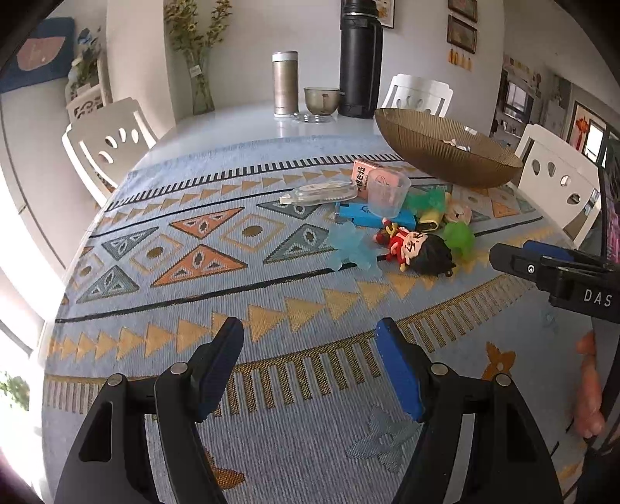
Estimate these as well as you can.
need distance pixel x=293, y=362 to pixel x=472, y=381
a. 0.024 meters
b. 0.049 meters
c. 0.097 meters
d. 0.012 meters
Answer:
c
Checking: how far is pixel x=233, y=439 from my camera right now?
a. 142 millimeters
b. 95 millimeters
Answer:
b
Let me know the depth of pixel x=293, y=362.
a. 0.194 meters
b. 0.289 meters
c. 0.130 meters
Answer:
c
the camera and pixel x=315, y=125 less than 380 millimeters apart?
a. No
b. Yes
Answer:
a
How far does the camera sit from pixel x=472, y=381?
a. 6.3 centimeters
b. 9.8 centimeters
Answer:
a
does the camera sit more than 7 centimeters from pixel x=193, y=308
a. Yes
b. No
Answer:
a
